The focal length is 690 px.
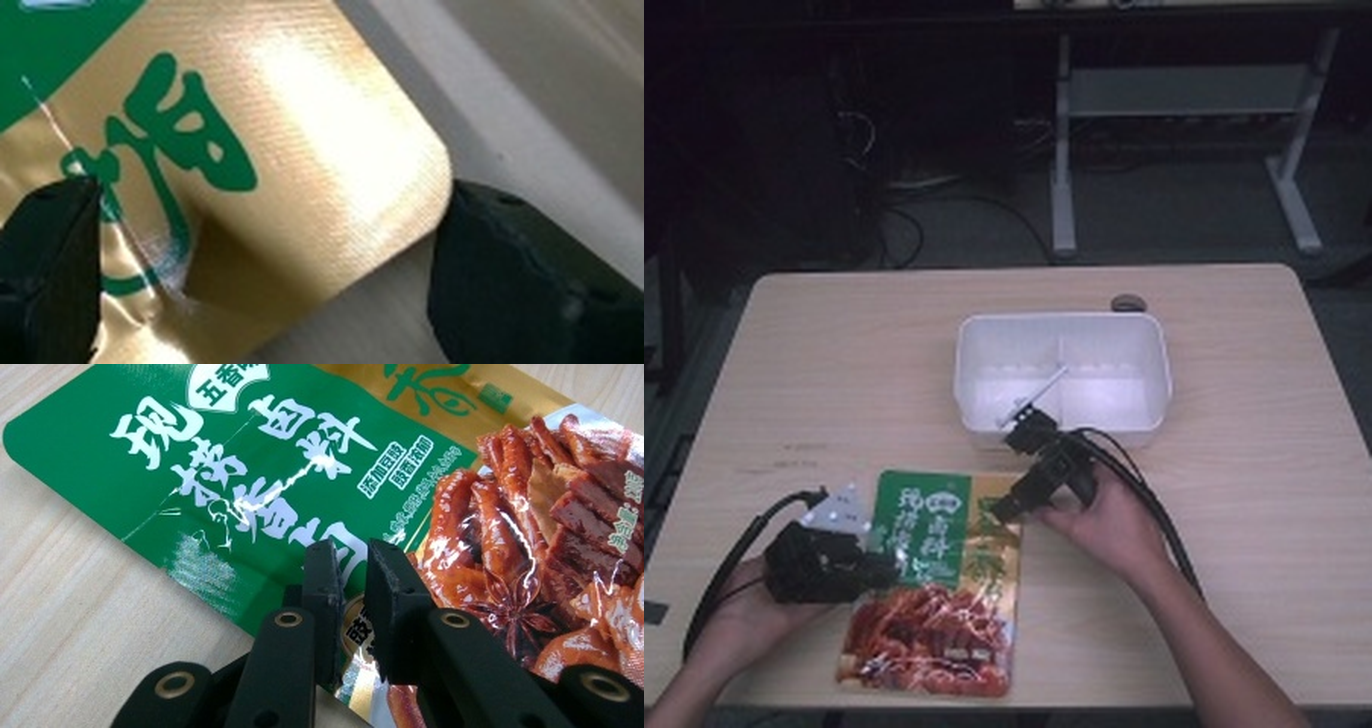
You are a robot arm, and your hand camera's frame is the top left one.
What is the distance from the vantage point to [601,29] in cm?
11.9

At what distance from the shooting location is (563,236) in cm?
8.3

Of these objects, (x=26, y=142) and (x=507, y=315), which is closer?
(x=507, y=315)

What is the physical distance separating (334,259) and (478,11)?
0.050 m

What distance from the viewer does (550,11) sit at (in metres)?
0.120

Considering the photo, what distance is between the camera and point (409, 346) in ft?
0.380

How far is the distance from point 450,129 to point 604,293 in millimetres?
52

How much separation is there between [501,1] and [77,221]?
0.080m

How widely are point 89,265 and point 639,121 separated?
8.7 centimetres

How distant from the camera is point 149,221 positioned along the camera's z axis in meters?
0.114

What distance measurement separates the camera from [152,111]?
11.4 cm

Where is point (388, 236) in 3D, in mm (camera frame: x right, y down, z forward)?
(9, 8, 102)

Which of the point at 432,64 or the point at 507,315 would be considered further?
the point at 432,64

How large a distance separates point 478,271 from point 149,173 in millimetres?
57

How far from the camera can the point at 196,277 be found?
0.367ft

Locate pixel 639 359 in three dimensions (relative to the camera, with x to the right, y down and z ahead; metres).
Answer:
(0.030, 0.017, 0.072)

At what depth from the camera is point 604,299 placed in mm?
71

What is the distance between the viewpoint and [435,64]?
0.397ft

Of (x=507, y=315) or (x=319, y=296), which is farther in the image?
(x=319, y=296)

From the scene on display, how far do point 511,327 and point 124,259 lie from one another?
65 millimetres

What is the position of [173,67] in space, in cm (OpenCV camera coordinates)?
(-2.5, -1.9, 11.2)
